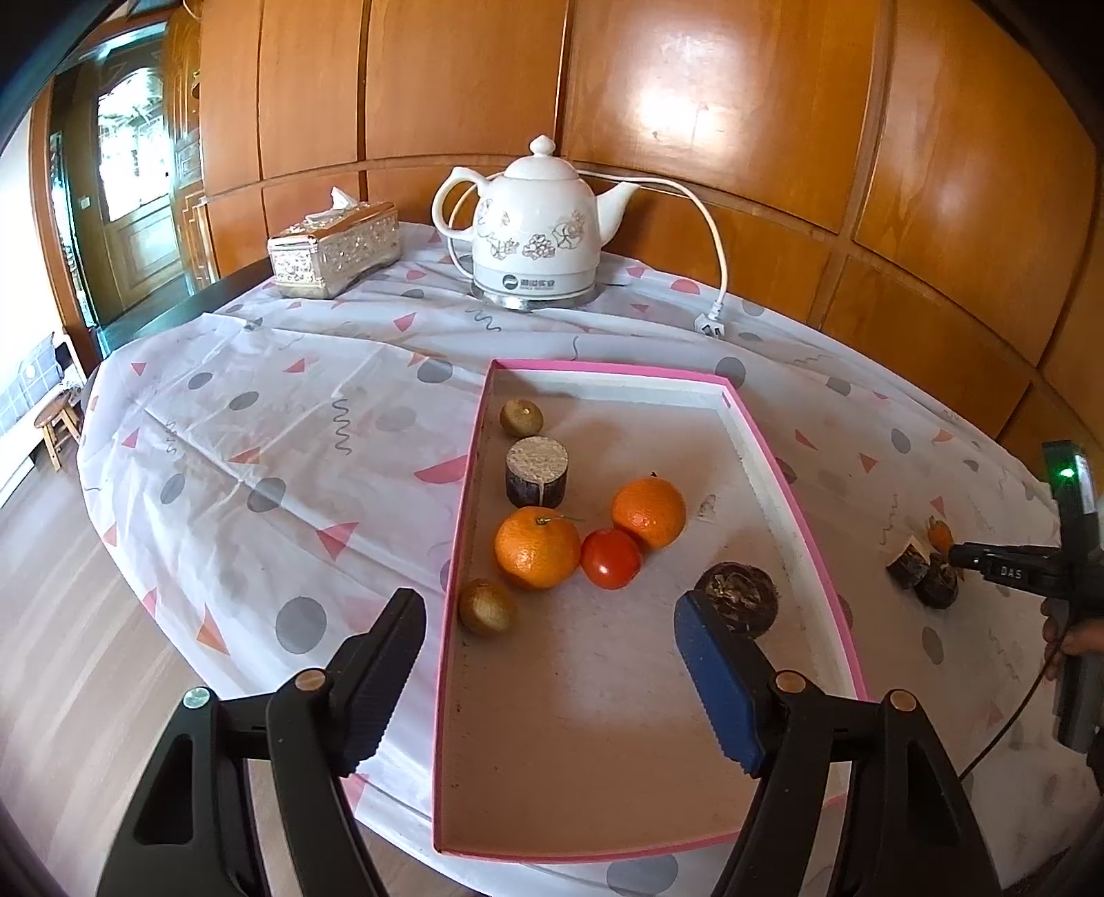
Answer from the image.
- The pink-rimmed tray or the tissue box, which one's closer? Tell me briefly.
- That would be the pink-rimmed tray.
- Is the breadth of the tomato smaller than 18 millimeters? Reply YES or NO.
- NO.
- How far does the tomato near x=611, y=557 sit from the pink-rimmed tray near x=786, y=501? No need to be exact. Tell me briefly.
- 120 millimeters or so.
- Find which of the tomato and the white kettle lies farther from the camera. Tell me briefly.
- I'd go with the white kettle.
- Distance, the white kettle near x=531, y=234 to the tissue box near x=334, y=251? No need to be exact. Tell me briefly.
- They're about 266 millimeters apart.
